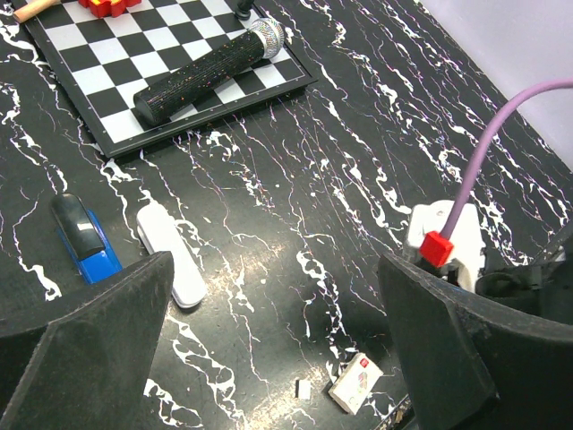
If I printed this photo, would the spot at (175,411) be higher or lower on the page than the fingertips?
lower
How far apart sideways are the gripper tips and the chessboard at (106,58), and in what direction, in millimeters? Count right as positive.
-213
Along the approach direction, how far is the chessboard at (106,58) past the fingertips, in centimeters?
34.2
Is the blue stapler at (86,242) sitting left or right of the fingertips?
left
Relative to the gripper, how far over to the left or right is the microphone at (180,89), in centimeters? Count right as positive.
-11.4
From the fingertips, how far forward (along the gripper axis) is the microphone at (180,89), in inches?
11.4
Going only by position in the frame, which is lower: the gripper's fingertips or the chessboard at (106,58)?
the gripper's fingertips
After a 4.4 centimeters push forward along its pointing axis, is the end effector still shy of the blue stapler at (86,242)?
yes
